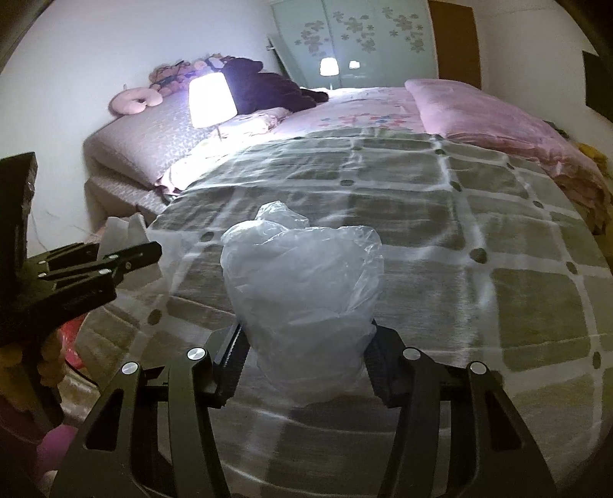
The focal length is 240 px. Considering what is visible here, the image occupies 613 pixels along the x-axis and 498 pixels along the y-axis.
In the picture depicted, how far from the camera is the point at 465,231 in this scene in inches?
6.70

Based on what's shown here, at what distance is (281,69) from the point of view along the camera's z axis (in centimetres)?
257.2

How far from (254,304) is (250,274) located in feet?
0.040

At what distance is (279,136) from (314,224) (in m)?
0.861

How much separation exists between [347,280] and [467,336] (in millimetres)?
95

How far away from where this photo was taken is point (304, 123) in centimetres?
100.9

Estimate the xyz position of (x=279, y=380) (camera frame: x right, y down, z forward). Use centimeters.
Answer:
(-1.2, 5.9, 9.7)

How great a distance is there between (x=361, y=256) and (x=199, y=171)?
93.5 centimetres

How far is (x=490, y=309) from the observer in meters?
0.120

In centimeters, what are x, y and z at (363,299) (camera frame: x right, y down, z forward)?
(2.3, 1.9, 9.0)

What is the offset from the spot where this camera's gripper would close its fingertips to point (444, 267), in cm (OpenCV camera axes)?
(10.2, -2.5, 2.3)

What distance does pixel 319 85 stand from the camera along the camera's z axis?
287.2 centimetres

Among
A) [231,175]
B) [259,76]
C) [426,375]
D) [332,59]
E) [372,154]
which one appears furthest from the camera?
[332,59]

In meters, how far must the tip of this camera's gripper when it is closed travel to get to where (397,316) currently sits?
0.058

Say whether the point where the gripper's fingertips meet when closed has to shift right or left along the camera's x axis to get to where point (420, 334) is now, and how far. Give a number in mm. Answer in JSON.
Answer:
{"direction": "right", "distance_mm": 69}

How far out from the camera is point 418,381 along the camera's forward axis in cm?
6.0

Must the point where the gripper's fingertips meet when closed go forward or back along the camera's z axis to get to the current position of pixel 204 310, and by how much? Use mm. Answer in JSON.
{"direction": "forward", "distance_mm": 37}

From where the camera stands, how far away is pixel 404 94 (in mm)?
1348

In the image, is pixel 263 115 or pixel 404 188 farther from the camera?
pixel 263 115

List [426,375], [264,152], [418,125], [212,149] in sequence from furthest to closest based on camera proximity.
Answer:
[212,149]
[418,125]
[264,152]
[426,375]

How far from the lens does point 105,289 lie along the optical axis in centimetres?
10.1

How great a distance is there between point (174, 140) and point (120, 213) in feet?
1.455

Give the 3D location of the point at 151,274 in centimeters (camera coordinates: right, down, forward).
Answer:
(-12.8, 1.9, 16.8)

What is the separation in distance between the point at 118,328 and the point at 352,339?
0.213 m

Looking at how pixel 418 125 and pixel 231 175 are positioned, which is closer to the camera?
pixel 231 175

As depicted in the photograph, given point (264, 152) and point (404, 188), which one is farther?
point (264, 152)

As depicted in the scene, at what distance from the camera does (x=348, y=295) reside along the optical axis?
0.296 feet
